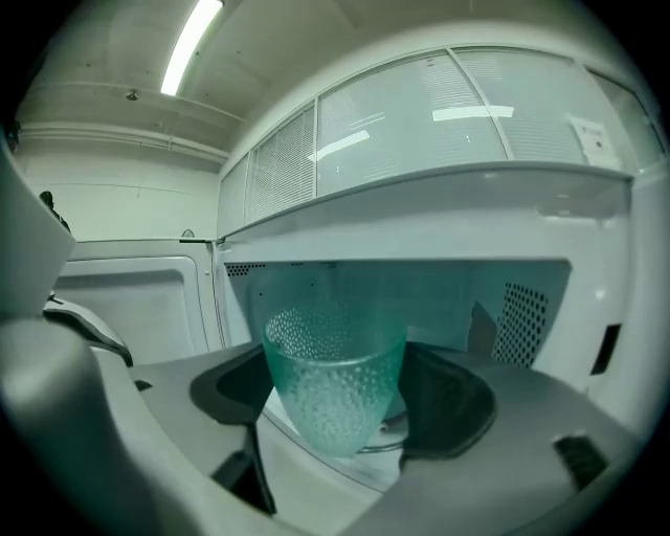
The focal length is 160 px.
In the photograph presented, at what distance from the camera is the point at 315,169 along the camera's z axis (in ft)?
3.22

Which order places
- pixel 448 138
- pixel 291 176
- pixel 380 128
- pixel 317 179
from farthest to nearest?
pixel 291 176
pixel 317 179
pixel 380 128
pixel 448 138

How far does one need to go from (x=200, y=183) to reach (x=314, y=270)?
3.13 metres

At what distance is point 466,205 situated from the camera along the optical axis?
4.3 centimetres

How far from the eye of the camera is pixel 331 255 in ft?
0.26

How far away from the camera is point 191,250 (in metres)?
0.15

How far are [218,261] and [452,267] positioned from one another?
1.188ft

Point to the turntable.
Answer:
(393, 433)

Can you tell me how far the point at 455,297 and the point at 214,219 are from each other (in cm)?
311.9

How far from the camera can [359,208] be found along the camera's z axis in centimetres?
6.7

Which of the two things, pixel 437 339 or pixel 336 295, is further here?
pixel 336 295

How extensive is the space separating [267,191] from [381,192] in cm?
158.2

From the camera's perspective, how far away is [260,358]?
0.220 feet

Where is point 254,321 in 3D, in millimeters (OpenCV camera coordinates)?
(-121, 85, 219)

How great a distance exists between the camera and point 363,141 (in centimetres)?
77.0

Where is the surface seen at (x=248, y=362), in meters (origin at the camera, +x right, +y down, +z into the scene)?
(-0.038, 0.043, 0.059)

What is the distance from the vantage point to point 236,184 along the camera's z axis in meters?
1.78

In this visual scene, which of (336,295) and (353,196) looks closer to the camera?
(353,196)
